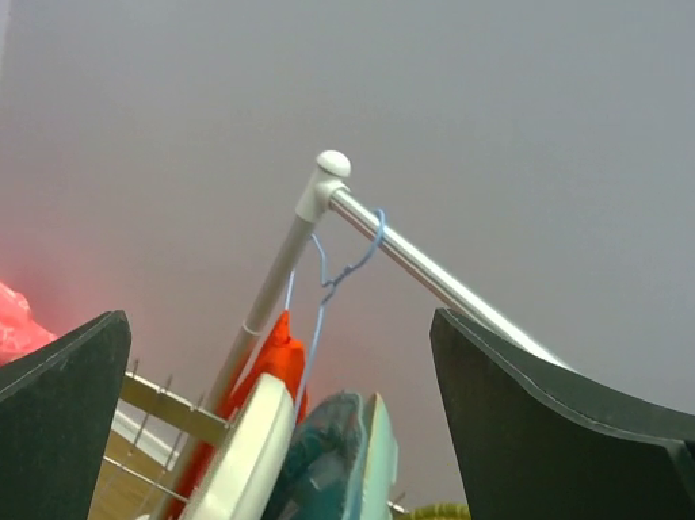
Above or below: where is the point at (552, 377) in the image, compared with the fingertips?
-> below
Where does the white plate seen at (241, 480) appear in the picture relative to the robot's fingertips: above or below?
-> below
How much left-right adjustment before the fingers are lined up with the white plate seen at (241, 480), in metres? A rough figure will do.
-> 0.02 m left
